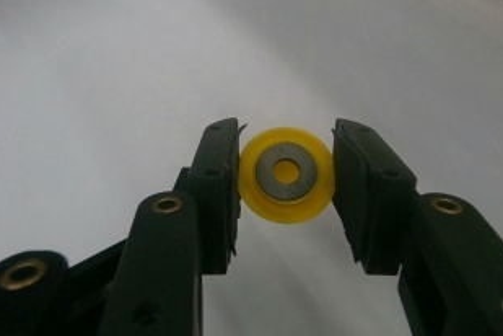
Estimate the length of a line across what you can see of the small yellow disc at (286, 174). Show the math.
Actual size ≈ 2.6 cm
Edges: (286, 128), (286, 222)
Apparent size = 222 - 128 = 94 px
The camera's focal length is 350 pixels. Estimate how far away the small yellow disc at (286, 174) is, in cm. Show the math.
Distance = focal length × actual size / apparent size = 350 × 2.6 / 94 = 9.7 cm
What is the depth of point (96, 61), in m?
0.20
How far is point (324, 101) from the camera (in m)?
0.18
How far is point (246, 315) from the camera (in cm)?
12.6
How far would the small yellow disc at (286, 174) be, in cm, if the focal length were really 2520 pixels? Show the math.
Distance = focal length × actual size / apparent size = 2520 × 2.6 / 94 = 69.7 cm
